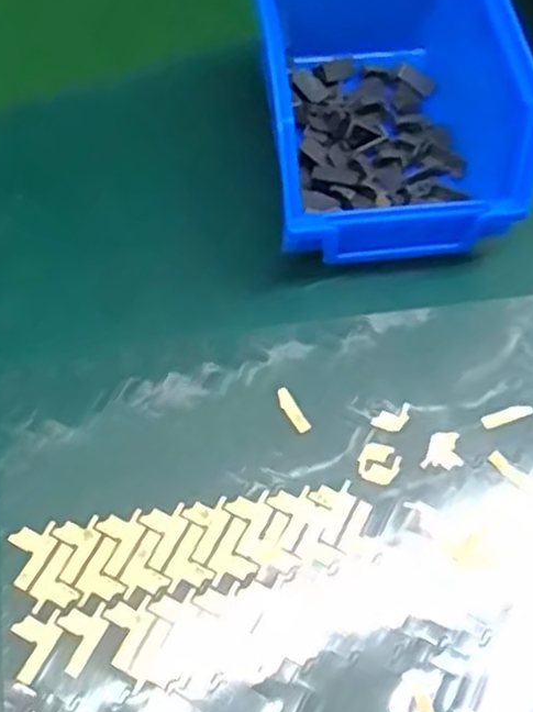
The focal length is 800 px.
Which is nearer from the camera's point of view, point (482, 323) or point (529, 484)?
point (529, 484)

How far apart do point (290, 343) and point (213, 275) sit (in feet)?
0.15

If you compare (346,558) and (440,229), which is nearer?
(346,558)

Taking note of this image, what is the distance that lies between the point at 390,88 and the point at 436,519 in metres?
0.22

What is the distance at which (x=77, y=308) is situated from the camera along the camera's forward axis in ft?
1.14

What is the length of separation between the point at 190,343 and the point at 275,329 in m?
0.04

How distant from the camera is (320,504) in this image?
31.4 cm

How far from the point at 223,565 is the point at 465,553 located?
9.4 centimetres

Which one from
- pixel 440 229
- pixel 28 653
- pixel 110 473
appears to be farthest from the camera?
pixel 440 229

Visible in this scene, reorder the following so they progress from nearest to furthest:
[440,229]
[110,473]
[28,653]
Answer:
1. [28,653]
2. [110,473]
3. [440,229]

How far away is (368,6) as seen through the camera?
40.6 cm

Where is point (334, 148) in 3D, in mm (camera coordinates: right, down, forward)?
(32, -97, 380)

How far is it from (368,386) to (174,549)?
10.6cm

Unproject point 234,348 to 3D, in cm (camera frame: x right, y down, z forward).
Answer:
(-1.4, -0.3, 34.2)

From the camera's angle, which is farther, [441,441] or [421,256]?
[421,256]

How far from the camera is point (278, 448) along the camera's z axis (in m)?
0.32

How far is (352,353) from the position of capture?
34.6 centimetres

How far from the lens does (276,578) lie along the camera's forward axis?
0.982 ft

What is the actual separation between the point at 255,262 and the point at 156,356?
2.44 inches

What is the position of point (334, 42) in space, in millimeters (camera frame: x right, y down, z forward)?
(35, -162, 421)

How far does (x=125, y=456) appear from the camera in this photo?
31.8 cm

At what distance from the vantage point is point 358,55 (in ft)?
1.36

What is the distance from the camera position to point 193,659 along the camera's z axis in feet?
0.93
